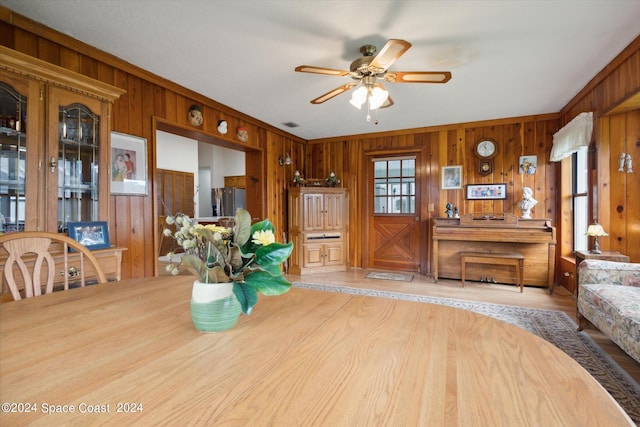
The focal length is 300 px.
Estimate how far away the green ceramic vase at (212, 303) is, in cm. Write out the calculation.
Endpoints: (216, 283), (216, 332)
True size ≈ 13.2 cm
Apparent size = 332 − 283 = 49 px
Depth = focal length × true size / apparent size = 300 × 13.2 / 49 = 80.8 cm
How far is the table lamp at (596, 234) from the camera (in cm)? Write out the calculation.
Endpoints: (596, 221), (596, 254)
True size ≈ 29.7 cm
Apparent size = 254 − 221 = 33 px
Depth = focal length × true size / apparent size = 300 × 29.7 / 33 = 270.0 cm
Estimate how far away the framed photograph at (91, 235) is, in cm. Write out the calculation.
Endpoints: (68, 235), (109, 235)
True size ≈ 29.5 cm
Apparent size = 109 − 68 = 41 px
Depth = focal length × true size / apparent size = 300 × 29.5 / 41 = 215.9 cm
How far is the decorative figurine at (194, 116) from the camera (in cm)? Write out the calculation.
Endpoints: (195, 104), (195, 126)
True size ≈ 24.3 cm
Apparent size = 126 − 104 = 22 px
Depth = focal length × true size / apparent size = 300 × 24.3 / 22 = 331.4 cm
